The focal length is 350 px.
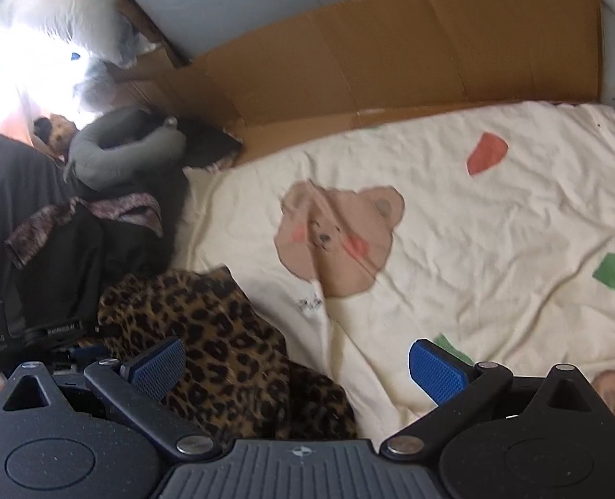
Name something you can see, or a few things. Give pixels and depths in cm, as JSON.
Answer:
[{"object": "sheet", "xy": [499, 244], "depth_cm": 37.6}, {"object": "grey neck pillow", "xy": [124, 148], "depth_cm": 67.6}]

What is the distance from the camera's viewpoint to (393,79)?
0.554m

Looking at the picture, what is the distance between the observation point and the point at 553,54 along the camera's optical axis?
0.359m

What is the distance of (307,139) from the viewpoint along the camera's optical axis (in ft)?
2.250

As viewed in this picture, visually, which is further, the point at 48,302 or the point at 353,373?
the point at 48,302

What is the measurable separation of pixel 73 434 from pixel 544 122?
0.562 meters

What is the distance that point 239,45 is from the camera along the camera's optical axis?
61.1 centimetres

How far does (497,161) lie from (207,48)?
0.615 metres

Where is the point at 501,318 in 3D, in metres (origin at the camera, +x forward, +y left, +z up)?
(0.333, -0.204, -0.071)

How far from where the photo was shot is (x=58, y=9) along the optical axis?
0.507 metres

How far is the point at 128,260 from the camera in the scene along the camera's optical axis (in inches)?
22.18

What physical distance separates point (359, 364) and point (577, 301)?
0.251 m

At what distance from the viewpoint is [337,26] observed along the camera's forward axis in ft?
1.643

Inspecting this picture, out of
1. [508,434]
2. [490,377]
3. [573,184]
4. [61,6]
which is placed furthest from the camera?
[61,6]

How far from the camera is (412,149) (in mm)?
518

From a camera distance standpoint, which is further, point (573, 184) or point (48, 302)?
point (48, 302)

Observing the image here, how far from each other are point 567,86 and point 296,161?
0.481 metres

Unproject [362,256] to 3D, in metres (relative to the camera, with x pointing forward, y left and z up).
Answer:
(0.457, -0.071, -0.009)
